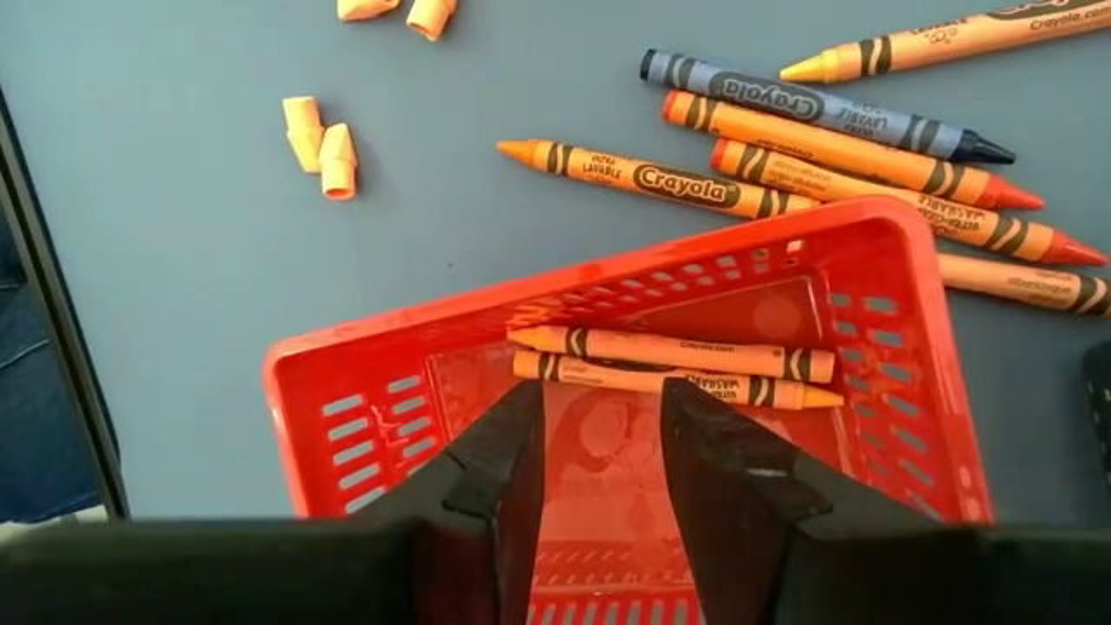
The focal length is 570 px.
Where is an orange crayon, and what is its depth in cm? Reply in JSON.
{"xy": [959, 183], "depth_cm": 13.3}
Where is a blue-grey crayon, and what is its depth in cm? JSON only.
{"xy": [905, 131], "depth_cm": 13.4}
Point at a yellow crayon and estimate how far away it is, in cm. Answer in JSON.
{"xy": [622, 375], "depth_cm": 15.7}
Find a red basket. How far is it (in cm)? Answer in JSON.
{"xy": [816, 278], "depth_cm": 14.6}
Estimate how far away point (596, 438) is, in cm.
17.6
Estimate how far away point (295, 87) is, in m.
0.196
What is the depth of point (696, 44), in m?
0.152
